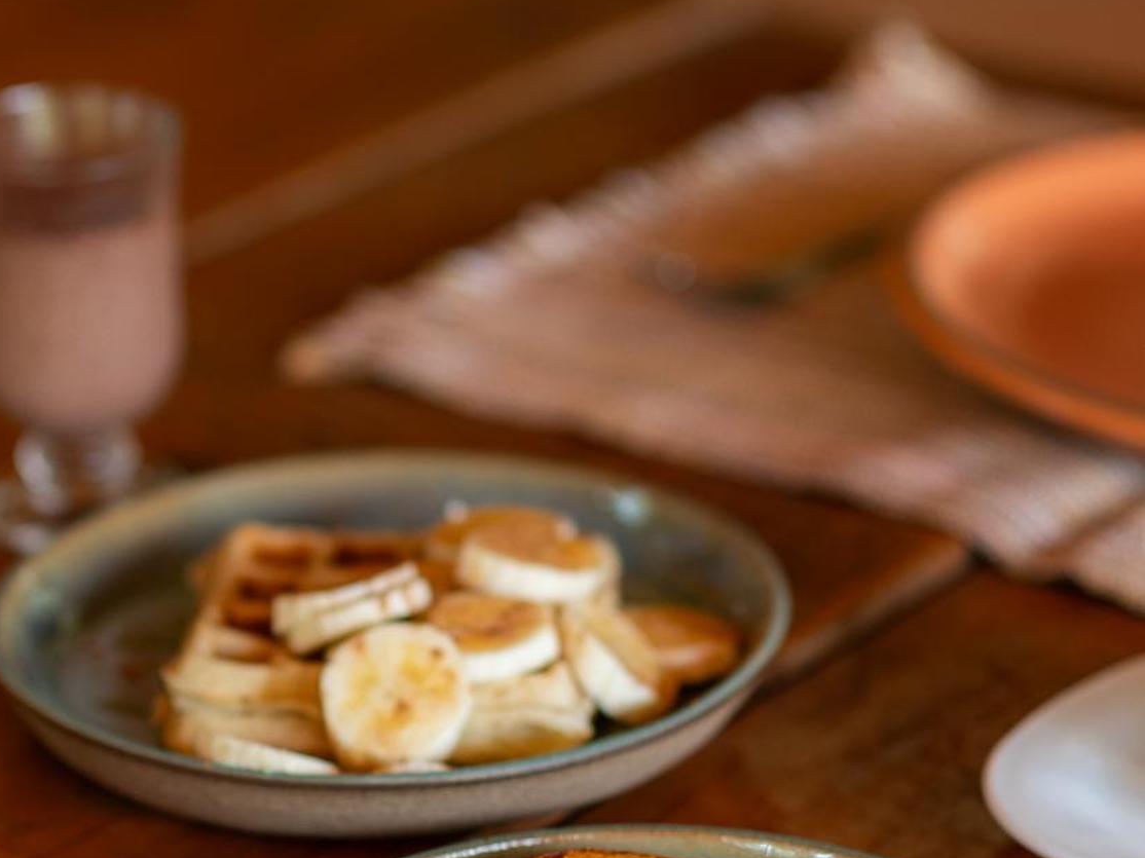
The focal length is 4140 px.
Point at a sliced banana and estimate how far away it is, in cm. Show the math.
Pixel: (536, 559)
Edge pixels: (459, 555), (620, 567)
Size in pixels = √((620 - 459)² + (567 - 555)²) = 161 px
True size ≈ 4.0 cm
Distance = focal length × true size / size in pixels = 4140 × 4.0 / 161 = 102.9 cm
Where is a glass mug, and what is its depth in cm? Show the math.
Pixel: (48, 286)
Edge pixels: (36, 545), (48, 84)
Size in pixels = √((48 - 36)² + (545 - 84)²) = 461 px
True size ≈ 13.5 cm
Distance = focal length × true size / size in pixels = 4140 × 13.5 / 461 = 121.2 cm
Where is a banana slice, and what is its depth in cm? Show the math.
Pixel: (239, 728)
Edge pixels: (161, 723), (328, 736)
Size in pixels = √((328 - 161)² + (736 - 723)²) = 168 px
True size ≈ 4.1 cm
Distance = focal length × true size / size in pixels = 4140 × 4.1 / 168 = 101.0 cm
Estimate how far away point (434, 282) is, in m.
1.362
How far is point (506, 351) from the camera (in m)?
1.318
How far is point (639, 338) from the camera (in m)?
1.336
